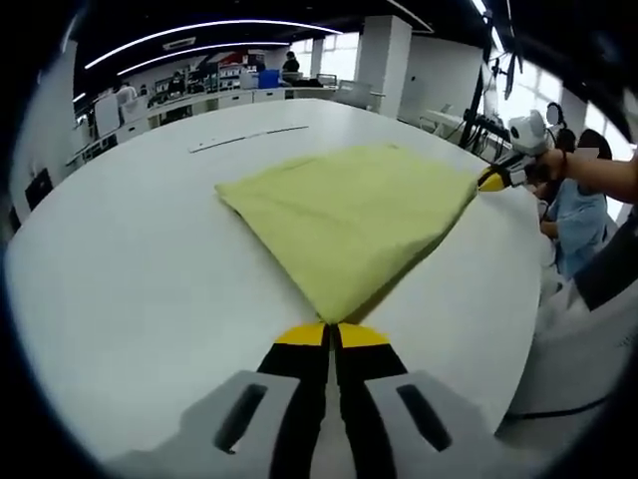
estimated depth of the spot at pixel x=207, y=334 ... 112mm
far object the spot at pixel x=232, y=209 vs the spot at pixel x=440, y=268 ... the spot at pixel x=232, y=209
the spot at pixel x=347, y=338 z distance from camera ... 94mm
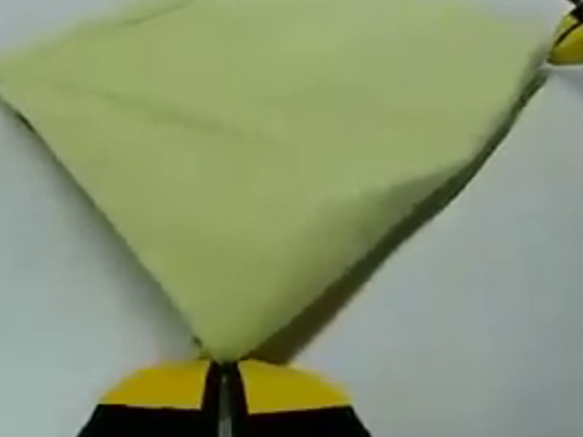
estimated depth of the spot at pixel x=540, y=328 ... 167mm
far object the spot at pixel x=258, y=51 vs the spot at pixel x=494, y=435 ... the spot at pixel x=258, y=51
the spot at pixel x=396, y=112 z distance from camera ... 231mm
